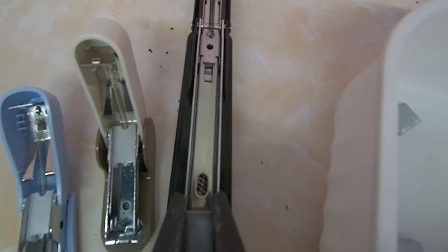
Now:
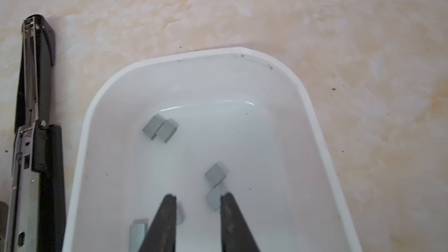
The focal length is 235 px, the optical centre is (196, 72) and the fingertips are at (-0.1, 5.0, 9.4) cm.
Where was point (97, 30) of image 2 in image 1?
out of view
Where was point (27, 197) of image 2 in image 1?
[210, 122]
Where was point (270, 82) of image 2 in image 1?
out of view
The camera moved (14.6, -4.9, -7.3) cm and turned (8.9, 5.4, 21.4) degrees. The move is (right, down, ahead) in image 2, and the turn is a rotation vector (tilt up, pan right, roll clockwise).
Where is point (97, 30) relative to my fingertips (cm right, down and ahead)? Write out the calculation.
Match in image 1: out of view, so can't triangulate
Depth ≈ 30.5 cm
Right of the camera ≈ -12.8 cm
Down from the camera ≈ -5.2 cm
From the fingertips = (right, down, depth) - fingertips = (-12.8, -5.2, 30.5) - (-0.1, 5.0, 9.4) = (-12.7, -10.2, 21.1) cm
If I closed now, would that point be between the fingertips? no
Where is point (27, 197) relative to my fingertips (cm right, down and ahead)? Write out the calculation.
Match in image 1: (210, 122)
Lens distortion: small
Corrected for the turn = (210, 122) rotated by (-8.9, -5.4, -21.4) degrees = (213, 156)
Disparity in x = 213 - 27 = 186 px
Pixels from centre = 213 - 196 = 17 px
Depth = (focal length · move right - pixels from centre · move ahead) / disparity = (235 · 14.6 - 17 · (-7.3)) / 186 = (3431 - (-124.1)) / 186 = 3555.1 / 186 = 19.1 cm
Right of the camera ≈ -13.8 cm
Down from the camera ≈ 9.5 cm
From the fingertips = (right, down, depth) - fingertips = (-13.8, 9.5, 19.1) - (-0.1, 5.0, 9.4) = (-13.7, 4.5, 9.7) cm
If I closed now, would that point be between the fingertips? no
